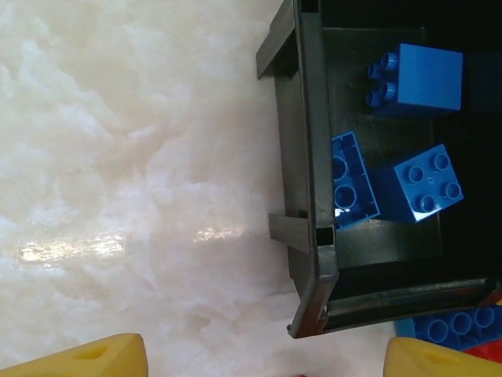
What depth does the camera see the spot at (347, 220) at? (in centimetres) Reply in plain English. Looks like 21.2cm.
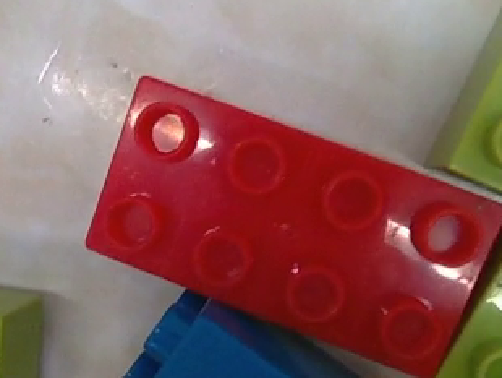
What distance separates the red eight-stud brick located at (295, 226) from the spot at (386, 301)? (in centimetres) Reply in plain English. It comes to 1.9cm.
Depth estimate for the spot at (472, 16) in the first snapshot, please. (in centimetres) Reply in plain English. Approximately 21.4cm.
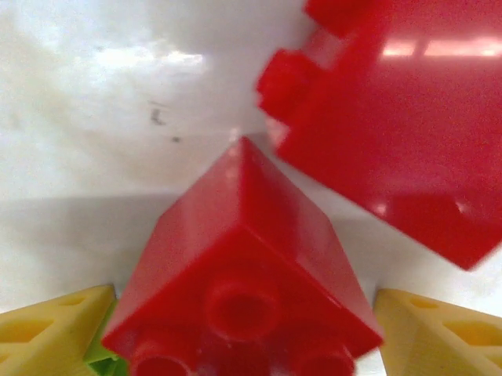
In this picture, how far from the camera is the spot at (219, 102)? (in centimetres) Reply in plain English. About 6.8cm from the camera.
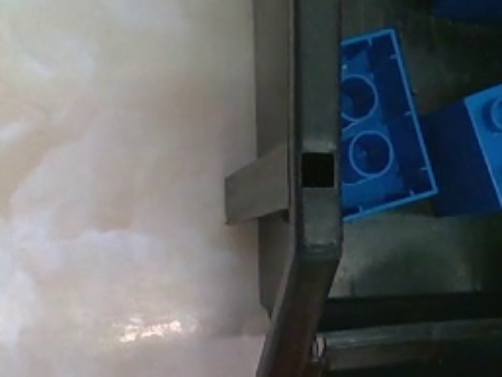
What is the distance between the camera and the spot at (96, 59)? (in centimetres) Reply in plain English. Roughly 22.7cm from the viewpoint.
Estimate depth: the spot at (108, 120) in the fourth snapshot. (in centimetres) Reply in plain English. It's about 22.6cm away.
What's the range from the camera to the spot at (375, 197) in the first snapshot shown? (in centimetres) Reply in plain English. Estimated at 23.0cm.
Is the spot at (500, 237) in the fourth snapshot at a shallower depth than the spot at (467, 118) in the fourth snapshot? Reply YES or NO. NO.
